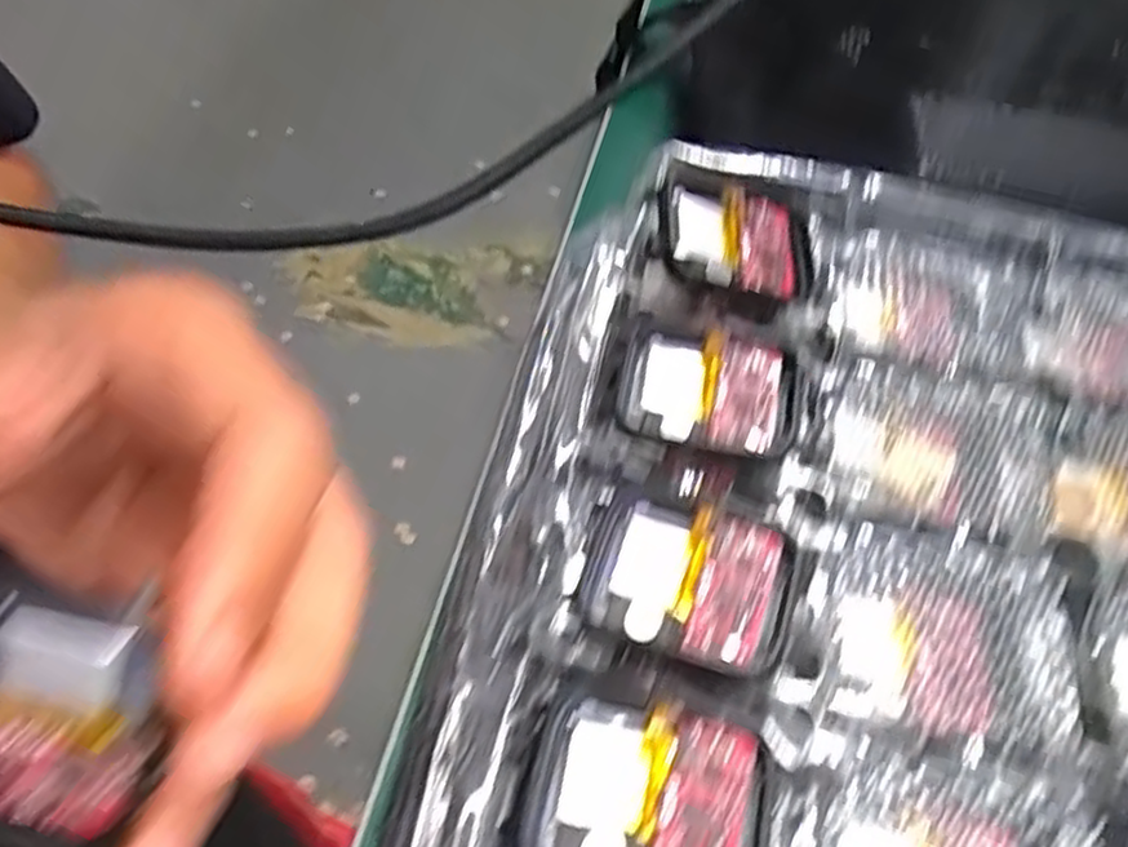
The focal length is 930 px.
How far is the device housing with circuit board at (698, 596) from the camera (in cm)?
19.5
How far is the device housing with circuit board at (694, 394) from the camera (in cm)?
22.6
